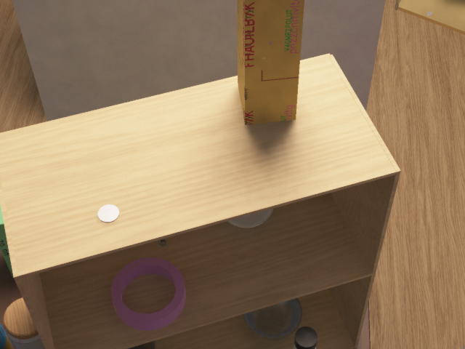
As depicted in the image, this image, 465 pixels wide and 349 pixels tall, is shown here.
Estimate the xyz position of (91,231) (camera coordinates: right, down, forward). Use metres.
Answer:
(-0.157, 0.063, 0.882)

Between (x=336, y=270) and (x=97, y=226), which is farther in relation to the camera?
(x=336, y=270)

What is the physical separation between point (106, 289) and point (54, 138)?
0.245 meters

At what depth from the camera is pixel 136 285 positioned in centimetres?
110.1

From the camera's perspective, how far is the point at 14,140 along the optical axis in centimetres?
96.7

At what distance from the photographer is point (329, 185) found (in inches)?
36.12

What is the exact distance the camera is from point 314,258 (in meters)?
1.124

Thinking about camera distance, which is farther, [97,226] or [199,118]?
[199,118]

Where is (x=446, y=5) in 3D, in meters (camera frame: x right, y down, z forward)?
(0.765, -0.604, 2.837)

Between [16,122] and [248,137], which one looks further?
[16,122]

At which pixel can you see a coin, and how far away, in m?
(108,213), 0.895 m

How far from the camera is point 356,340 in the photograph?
126.8 centimetres

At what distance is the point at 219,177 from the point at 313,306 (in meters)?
0.486

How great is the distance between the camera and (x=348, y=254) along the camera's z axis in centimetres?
112.7

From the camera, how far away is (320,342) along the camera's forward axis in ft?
4.240

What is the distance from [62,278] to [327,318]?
45.7 cm

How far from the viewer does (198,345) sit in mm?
1292

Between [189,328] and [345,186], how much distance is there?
11.95 inches
